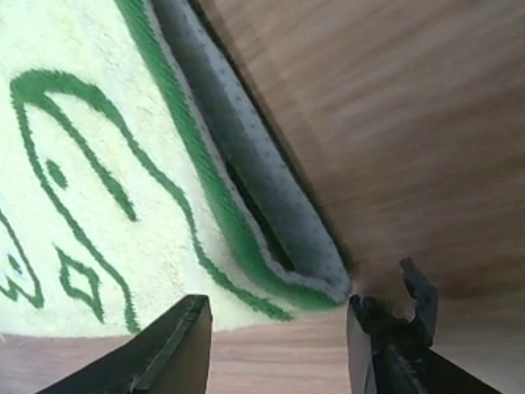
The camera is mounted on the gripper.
What's the camera depth reading for the yellow towel located at (100, 175), in mm? Around 196 mm.
Should the TCP slide left or right to align with the yellow towel located at (100, 175)? Left.
